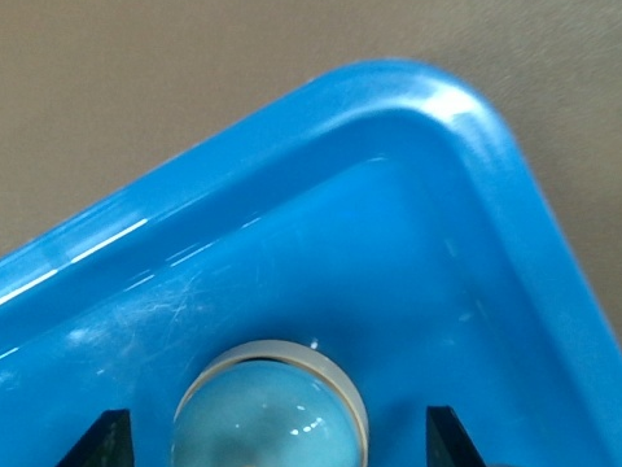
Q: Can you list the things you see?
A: I see a blue tray on a brown surface, a shiny light blue rounded object with a cream rim in the tray, and the dark tips of my gripper.
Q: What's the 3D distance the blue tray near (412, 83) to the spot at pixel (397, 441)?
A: 11.6 centimeters
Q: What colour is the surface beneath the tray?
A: The surface beneath the tray is brown.
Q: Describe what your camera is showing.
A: My camera is looking down at the corner of a shiny blue tray on a brown surface, with a glossy, rounded light blue object with a cream rim in it, between my two dark gripper tips at the bottom edge.
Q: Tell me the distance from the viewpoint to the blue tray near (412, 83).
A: 12.9 centimeters
